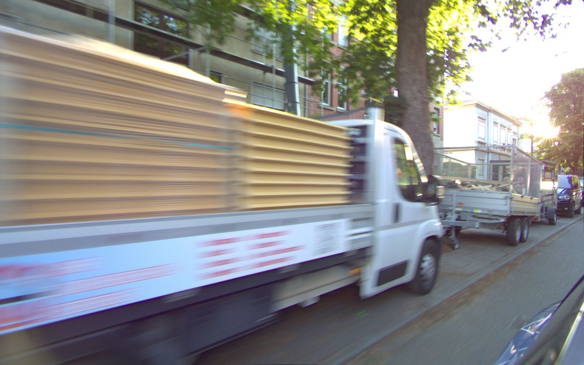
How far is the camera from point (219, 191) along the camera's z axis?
179cm

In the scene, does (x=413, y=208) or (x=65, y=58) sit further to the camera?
(x=413, y=208)

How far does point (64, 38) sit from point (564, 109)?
36068 millimetres

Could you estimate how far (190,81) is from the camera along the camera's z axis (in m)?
1.82

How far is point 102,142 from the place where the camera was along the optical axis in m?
1.47

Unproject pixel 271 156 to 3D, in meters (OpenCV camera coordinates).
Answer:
(-0.11, -0.15, 2.05)

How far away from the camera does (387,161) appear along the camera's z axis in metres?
3.21

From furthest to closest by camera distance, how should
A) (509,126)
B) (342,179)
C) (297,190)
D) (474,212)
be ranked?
(509,126) > (474,212) > (342,179) > (297,190)

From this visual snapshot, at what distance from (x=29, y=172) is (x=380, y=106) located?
9.11ft

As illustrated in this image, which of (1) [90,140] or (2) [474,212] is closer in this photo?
(1) [90,140]

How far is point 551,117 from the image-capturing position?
2766 centimetres

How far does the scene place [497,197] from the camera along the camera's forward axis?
6.48m

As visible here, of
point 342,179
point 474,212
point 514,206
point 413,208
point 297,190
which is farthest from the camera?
point 474,212

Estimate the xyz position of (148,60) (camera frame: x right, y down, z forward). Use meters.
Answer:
(-0.74, -0.61, 1.61)

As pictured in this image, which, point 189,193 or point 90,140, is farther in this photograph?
point 189,193

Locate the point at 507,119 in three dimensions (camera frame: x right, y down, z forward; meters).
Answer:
(27.77, -7.32, 38.27)

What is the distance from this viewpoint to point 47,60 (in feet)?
4.35

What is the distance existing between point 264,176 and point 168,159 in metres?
0.59

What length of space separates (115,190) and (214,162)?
57 cm

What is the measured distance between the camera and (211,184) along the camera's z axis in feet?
6.38

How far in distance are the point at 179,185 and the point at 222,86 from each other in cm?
65

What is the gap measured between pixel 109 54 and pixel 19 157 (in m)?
0.60

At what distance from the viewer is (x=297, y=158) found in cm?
233
